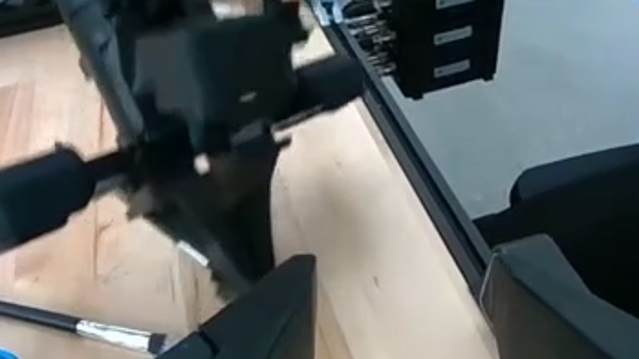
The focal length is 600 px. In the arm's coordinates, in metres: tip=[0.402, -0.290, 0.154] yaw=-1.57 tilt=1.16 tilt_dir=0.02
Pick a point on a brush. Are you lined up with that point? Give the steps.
Brush: pixel (54, 319)
Going straight down, the gripper lands: below the picture
Error right in the picture: about -0.172 m
Error up in the picture: about 0.100 m
Picture right, in the arm's axes = (cos(yaw), sin(yaw)) = (cos(-1.57), sin(-1.57)) = (0.001, -1.000)
Picture up, in the arm's axes = (-sin(yaw), cos(yaw)) = (1.000, 0.001)
Move = error right * picture right + error up * picture up = -0.172 * (0.001, -1.000) + 0.100 * (1.000, 0.001) = (0.100, 0.172) m
Target = tip + move = (0.402, -0.290) + (0.100, 0.172) = (0.502, -0.118) m
Length of the move = sqrt(0.100^2 + 0.172^2) = 0.199 m
Lined up (within 0.02 m)? 0.199 >= 0.02, so no
